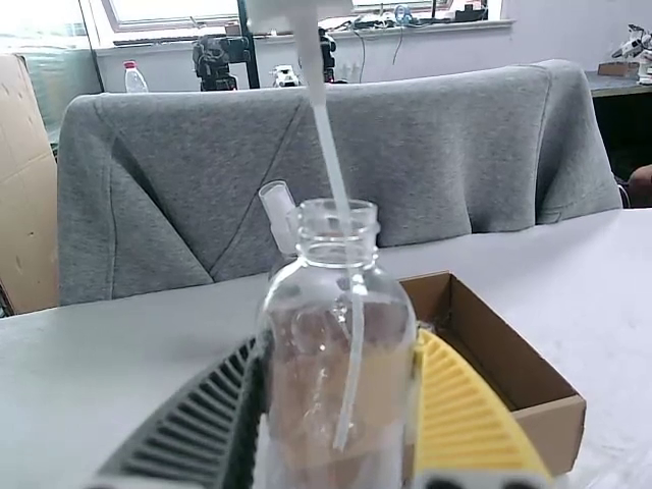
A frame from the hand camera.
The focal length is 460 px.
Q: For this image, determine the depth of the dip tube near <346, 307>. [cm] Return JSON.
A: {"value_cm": 10.0}
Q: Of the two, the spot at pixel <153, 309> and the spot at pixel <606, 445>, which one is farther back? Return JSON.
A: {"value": "spot at pixel <153, 309>"}
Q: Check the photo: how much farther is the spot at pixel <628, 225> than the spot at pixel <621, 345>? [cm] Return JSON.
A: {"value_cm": 18.1}
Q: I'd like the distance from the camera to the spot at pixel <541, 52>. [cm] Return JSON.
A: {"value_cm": 212.8}
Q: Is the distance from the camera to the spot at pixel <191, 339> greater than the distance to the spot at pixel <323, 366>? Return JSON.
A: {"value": true}
